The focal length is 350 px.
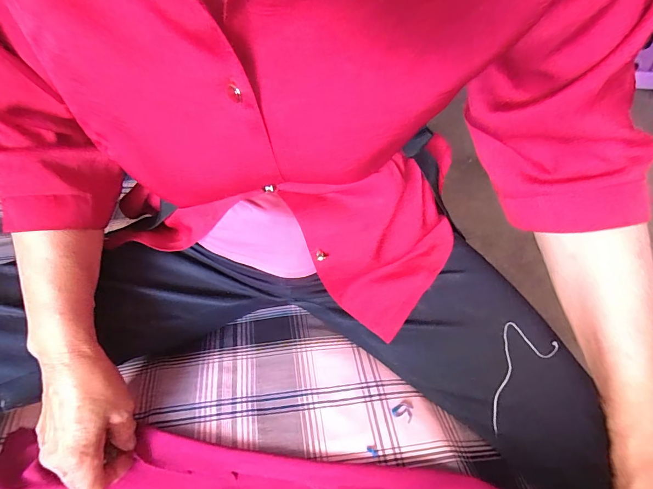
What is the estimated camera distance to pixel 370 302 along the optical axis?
0.371 meters

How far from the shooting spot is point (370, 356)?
0.419m

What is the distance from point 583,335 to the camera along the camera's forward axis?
0.283m

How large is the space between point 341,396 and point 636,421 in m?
0.249

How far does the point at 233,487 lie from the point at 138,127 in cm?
32.5

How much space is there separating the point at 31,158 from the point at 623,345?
0.484 metres

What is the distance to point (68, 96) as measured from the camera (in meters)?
0.220

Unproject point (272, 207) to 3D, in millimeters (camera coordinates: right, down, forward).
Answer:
(-48, -33, 310)

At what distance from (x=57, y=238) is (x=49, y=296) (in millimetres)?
52

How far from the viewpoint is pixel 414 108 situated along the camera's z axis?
0.212 m

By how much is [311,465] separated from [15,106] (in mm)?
401

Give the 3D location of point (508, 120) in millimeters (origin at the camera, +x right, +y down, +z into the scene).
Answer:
(134, -91, 256)

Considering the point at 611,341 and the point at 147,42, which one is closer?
the point at 147,42

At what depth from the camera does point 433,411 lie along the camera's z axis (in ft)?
1.209

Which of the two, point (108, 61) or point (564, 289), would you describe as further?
point (564, 289)

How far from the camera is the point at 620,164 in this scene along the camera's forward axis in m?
0.258

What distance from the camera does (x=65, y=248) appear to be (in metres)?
0.312

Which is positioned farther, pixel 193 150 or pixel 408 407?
pixel 408 407

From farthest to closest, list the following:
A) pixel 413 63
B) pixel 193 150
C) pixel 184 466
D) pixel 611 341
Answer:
pixel 184 466
pixel 611 341
pixel 193 150
pixel 413 63

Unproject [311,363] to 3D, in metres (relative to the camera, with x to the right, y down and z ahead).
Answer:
(-0.018, 0.140, 0.412)

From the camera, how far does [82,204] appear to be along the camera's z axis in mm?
320

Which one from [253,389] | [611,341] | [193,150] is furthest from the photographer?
[253,389]

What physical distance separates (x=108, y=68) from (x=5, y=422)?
0.398 metres
